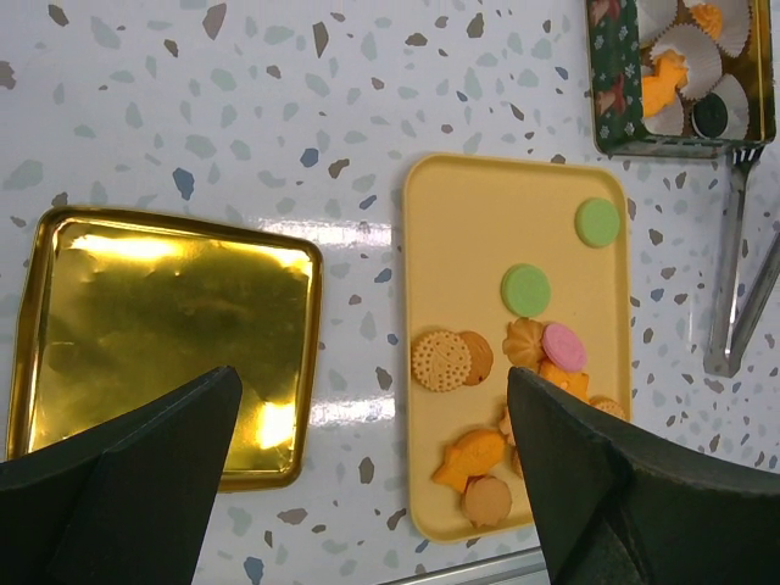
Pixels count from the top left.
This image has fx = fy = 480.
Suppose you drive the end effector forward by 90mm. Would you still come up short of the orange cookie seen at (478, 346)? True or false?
true

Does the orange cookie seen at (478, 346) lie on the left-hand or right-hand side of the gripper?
right

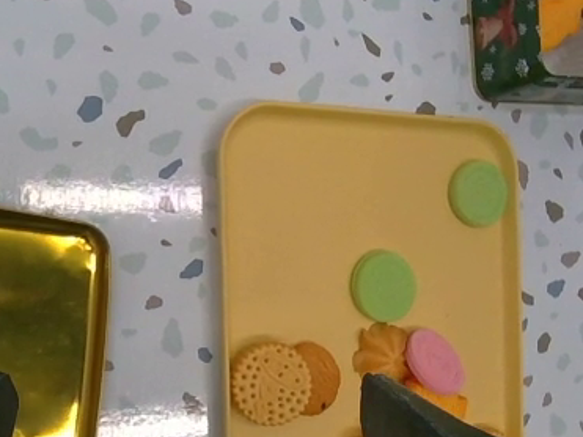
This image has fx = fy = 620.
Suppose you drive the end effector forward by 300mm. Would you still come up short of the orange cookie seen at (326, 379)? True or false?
false

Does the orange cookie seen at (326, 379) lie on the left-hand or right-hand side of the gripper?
right

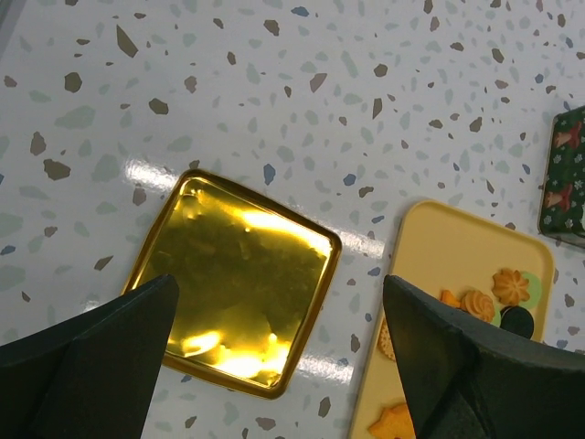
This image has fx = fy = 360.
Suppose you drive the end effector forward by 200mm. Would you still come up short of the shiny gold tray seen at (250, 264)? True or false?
false

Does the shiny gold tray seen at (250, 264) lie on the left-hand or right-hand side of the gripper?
left

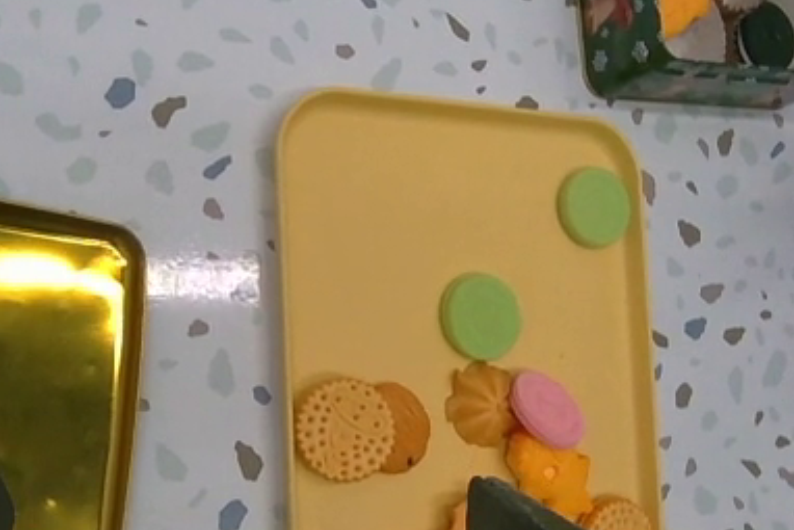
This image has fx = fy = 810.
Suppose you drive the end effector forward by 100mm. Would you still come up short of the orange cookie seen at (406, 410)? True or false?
true

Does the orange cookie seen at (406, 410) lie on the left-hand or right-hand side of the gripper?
right

